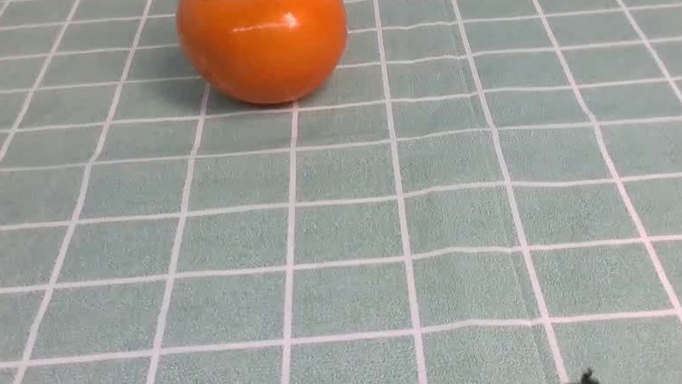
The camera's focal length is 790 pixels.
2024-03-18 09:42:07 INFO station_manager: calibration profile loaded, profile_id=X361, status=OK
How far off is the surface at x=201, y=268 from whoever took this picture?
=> 13.0 in
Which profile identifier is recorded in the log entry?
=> The identifier is X361.
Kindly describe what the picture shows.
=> The picture shows a glossy, round orange fruit-like object resting on a muted green cloth with a grid of pale lines.
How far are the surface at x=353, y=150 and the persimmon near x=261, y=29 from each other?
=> 2.8 in
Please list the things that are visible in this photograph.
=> The view contains a shiny orange fruit-like object, a checked cloth, and a small part of something dark at the bottom edge.
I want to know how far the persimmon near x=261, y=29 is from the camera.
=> 14.8 in
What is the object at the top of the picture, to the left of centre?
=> It is a glossy, rounded orange object that resembles a persimmon or a tomato.
